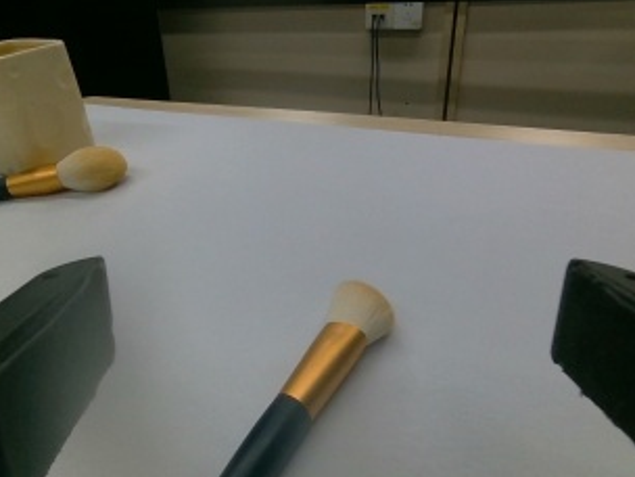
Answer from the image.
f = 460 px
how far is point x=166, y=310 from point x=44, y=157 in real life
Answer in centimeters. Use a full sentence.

Point x=166, y=310 lies at a distance from point x=44, y=157 of about 24.2 cm.

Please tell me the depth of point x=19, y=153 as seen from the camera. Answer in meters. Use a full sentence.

The estimated depth of point x=19, y=153 from the camera is 0.376 m.

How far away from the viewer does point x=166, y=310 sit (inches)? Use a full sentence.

The distance from the camera to point x=166, y=310 is 9.6 in.

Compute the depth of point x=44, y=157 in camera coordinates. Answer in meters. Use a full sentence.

The z-distance from the camera to point x=44, y=157 is 0.388 m.

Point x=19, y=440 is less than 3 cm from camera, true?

No

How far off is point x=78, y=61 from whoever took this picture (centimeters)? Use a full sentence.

In this image, the depth of point x=78, y=61 is roughly 107.9 cm.

